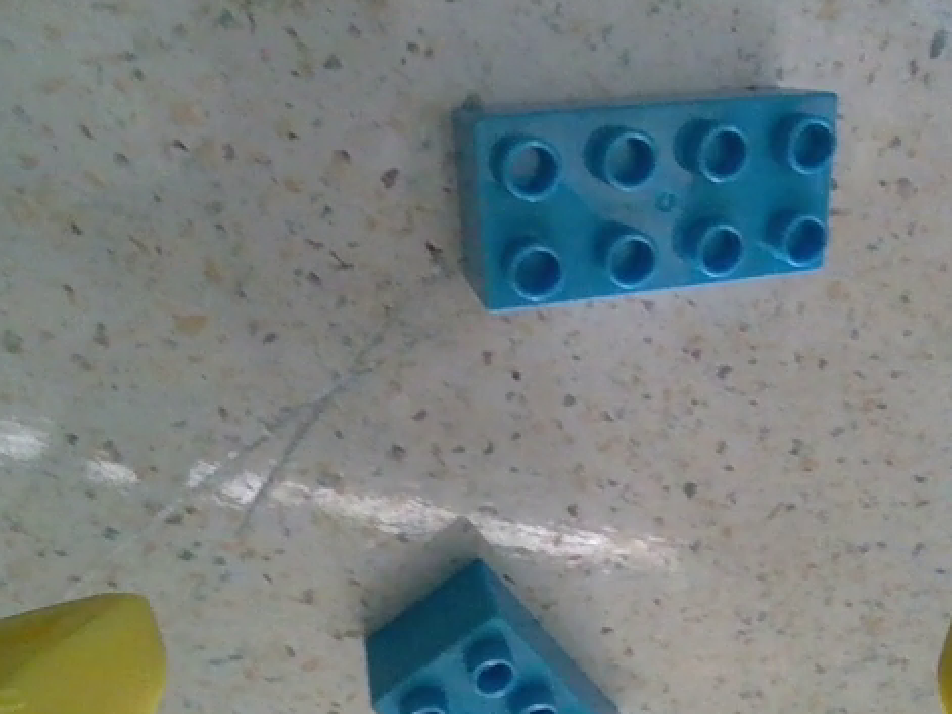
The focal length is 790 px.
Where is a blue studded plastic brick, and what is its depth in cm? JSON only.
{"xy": [589, 203], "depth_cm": 12.7}
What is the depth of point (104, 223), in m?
0.128
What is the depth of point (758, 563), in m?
0.192
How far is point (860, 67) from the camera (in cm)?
15.3
